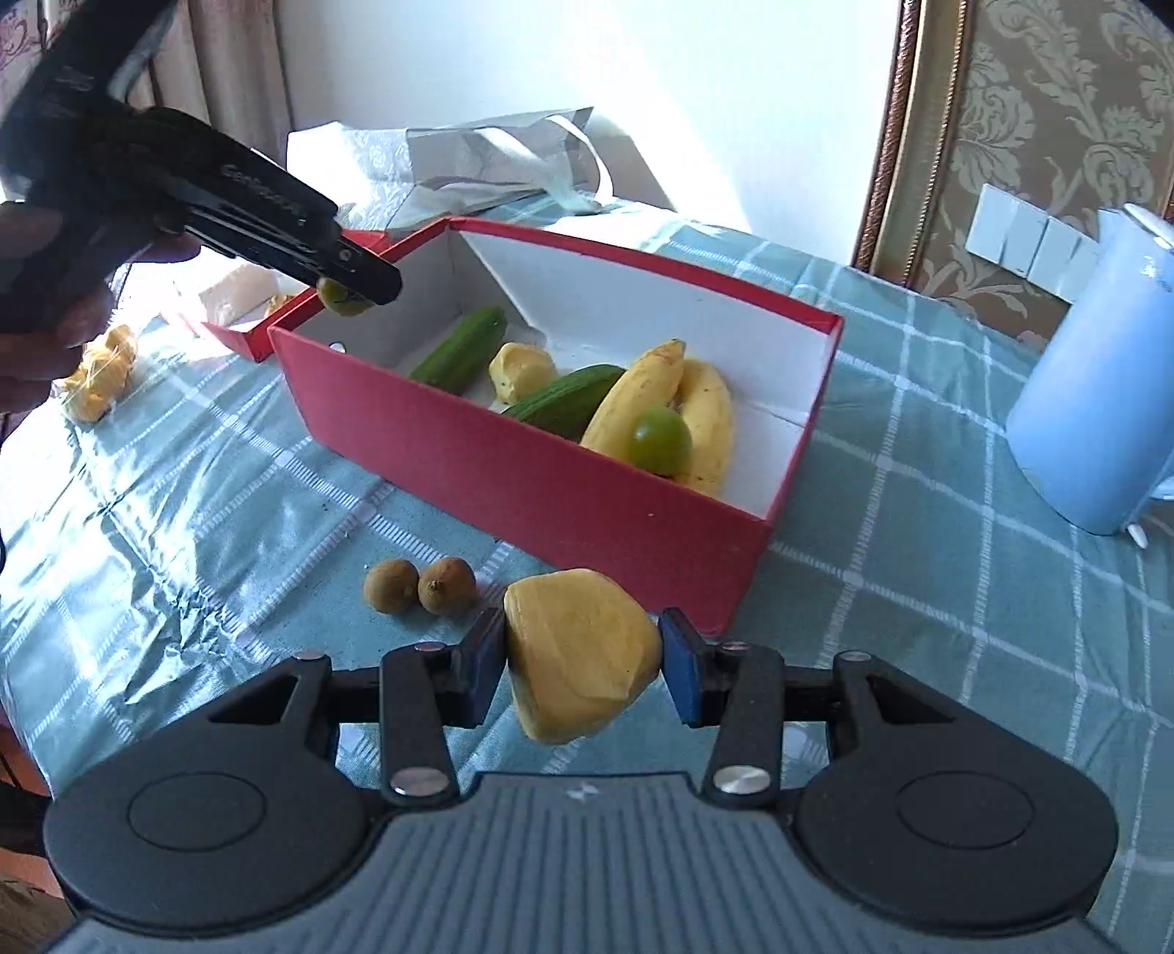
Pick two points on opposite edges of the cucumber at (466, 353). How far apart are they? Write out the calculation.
True size ≈ 3.7 cm
Opposite edges: (448, 336), (485, 372)
Size in the image = √((485 − 448)² + (372 − 336)²) = 52 px
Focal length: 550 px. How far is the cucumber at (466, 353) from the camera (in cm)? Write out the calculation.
Distance = focal length × true size / size in the image = 550 × 3.7 / 52 = 39.1 cm
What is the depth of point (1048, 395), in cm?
30.3
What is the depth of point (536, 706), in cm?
11.5
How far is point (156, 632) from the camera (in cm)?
25.6
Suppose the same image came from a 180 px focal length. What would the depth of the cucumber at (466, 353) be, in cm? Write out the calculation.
Distance = focal length × true size / size in the image = 180 × 3.7 / 52 = 12.8 cm
